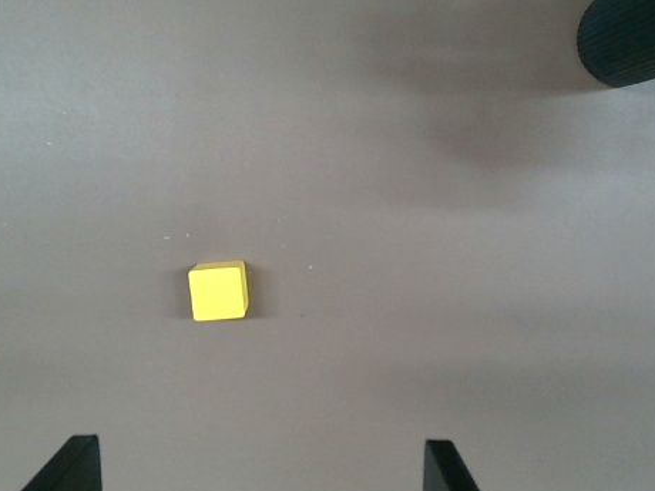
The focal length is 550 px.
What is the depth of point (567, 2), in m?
0.543
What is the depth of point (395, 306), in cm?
58.1
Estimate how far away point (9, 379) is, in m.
0.585
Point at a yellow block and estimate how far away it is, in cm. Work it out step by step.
Position in the image: (219, 293)
Edge pixels: (216, 262), (221, 319)
Span in pixels = sqrt((221 - 216)**2 + (319 - 262)**2) = 57 px
Physical span ~ 5.4 cm
Distance from the camera = focal length * physical span / span in pixels = 550 * 5.4 / 57 = 52.1 cm
